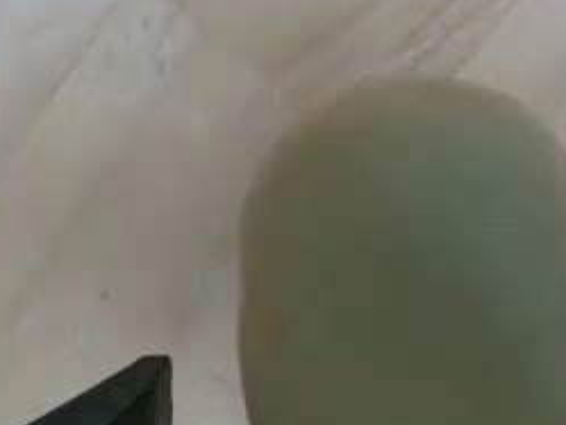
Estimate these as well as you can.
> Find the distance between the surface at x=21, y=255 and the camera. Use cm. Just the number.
11.3
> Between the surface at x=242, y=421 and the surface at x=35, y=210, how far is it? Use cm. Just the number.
4.7
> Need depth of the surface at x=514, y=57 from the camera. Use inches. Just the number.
4.2
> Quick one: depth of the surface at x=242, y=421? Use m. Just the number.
0.120
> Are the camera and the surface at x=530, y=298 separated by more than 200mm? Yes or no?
No
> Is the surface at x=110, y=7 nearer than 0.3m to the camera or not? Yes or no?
Yes
